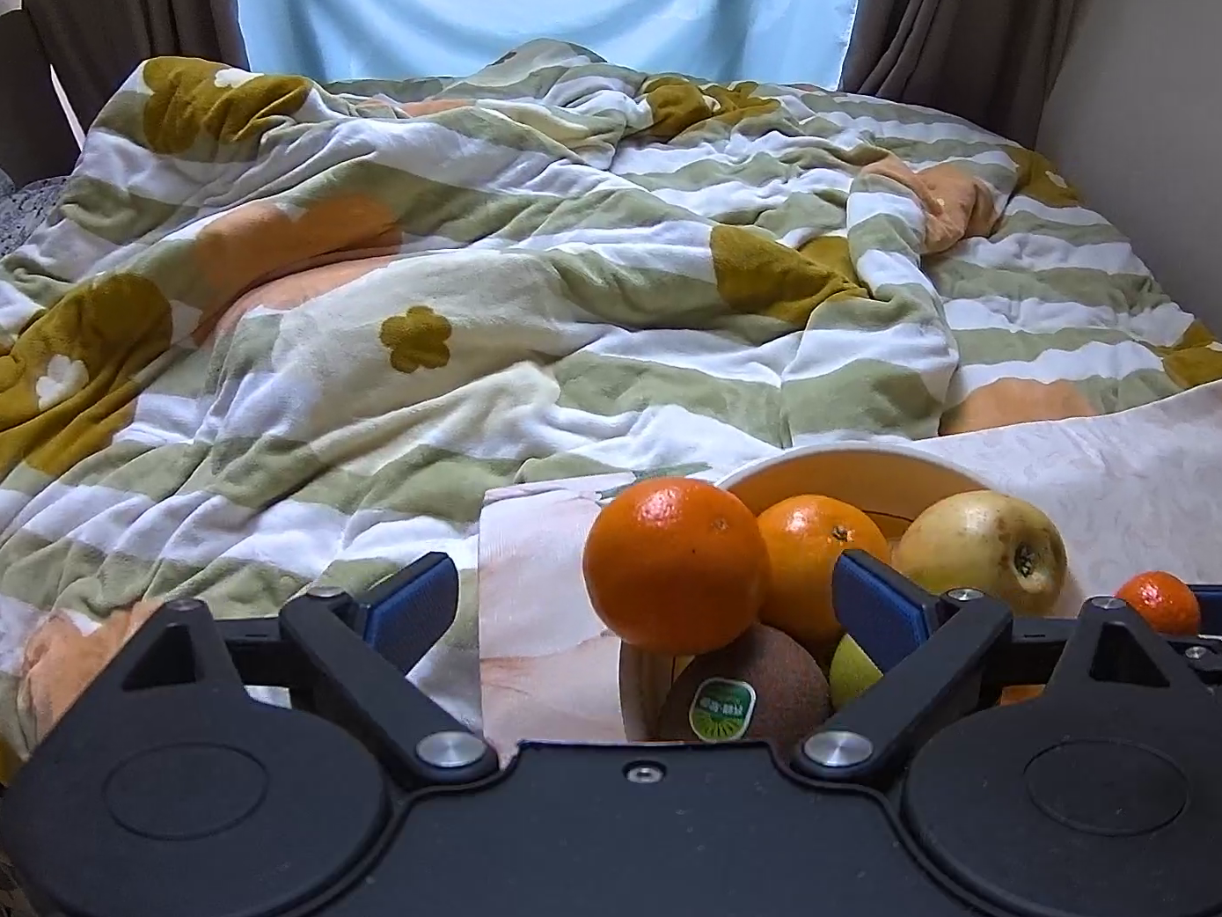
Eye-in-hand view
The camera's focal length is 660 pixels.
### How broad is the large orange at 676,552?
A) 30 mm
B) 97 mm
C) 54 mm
C

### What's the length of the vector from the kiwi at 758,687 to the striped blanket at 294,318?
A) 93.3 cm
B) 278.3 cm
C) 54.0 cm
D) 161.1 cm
C

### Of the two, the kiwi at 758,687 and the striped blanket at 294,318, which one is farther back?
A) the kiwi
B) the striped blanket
B

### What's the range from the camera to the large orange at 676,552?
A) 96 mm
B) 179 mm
B

